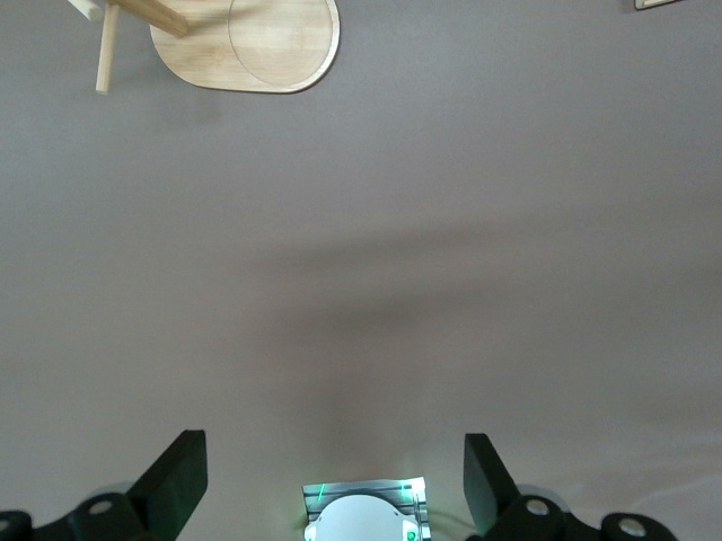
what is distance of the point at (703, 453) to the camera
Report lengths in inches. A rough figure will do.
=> 26in
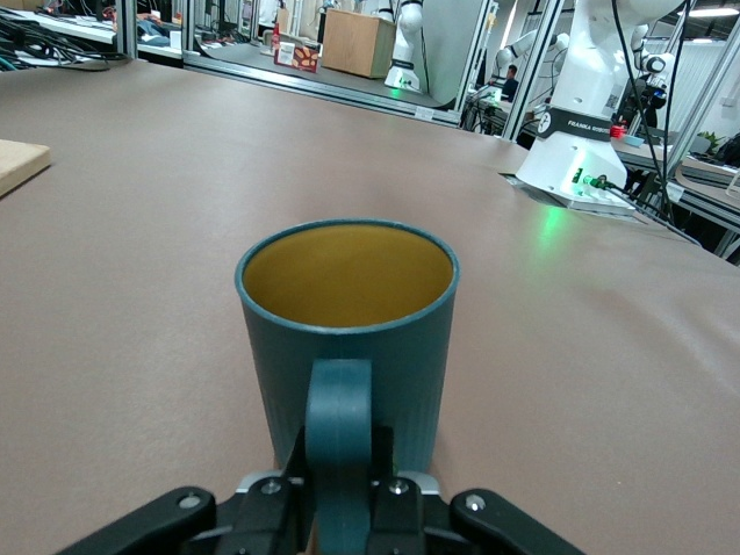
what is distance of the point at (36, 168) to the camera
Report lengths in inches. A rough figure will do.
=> 17in
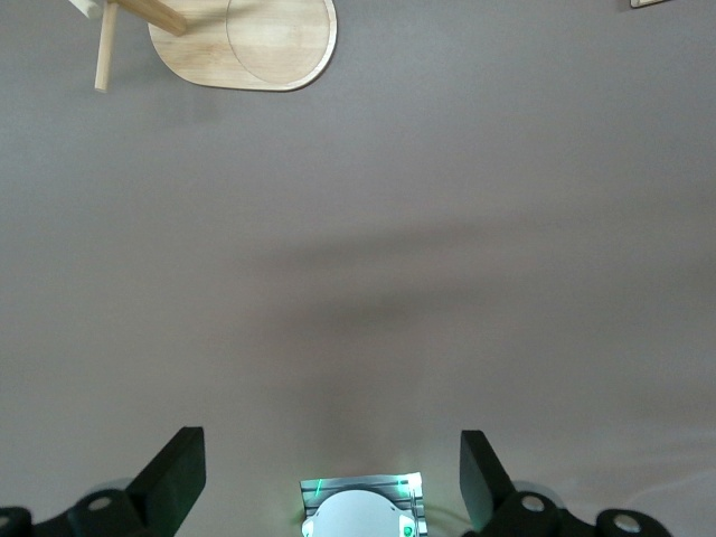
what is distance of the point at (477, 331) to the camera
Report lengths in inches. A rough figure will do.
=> 24in
